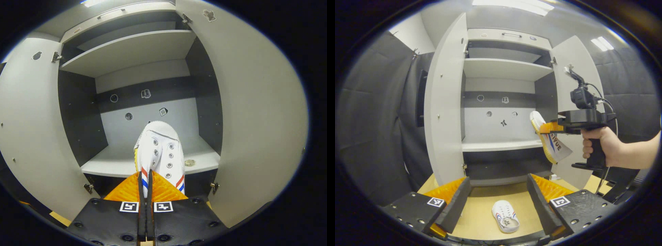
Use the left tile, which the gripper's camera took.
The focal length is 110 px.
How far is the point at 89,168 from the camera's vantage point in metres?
0.27

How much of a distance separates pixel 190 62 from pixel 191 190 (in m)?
0.61

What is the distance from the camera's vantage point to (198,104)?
1.548 feet

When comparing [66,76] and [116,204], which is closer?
[116,204]

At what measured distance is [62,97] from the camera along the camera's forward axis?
0.774 ft

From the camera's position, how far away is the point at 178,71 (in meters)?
0.47

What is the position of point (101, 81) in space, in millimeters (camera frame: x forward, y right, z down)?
(460, -316, -256)

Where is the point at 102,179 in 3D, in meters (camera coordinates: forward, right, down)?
(0.371, -0.263, 0.288)

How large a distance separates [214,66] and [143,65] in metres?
0.36

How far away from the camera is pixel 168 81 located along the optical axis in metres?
0.48

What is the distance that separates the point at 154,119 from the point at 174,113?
0.10m

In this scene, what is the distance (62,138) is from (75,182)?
0.17 m

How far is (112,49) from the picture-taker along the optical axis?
0.24 m

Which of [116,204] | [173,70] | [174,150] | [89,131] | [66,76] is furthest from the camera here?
[173,70]

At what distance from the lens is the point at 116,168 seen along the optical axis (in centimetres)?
28.1

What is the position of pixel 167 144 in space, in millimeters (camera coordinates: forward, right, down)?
(171, 6, 38)

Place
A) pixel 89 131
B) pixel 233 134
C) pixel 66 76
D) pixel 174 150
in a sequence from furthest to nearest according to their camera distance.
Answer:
pixel 89 131 > pixel 66 76 > pixel 233 134 > pixel 174 150

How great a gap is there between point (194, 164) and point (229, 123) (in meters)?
0.15

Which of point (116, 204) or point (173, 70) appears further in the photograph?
point (173, 70)

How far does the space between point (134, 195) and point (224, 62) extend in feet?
0.92

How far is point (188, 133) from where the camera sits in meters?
0.53

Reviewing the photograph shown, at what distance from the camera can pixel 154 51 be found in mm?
329
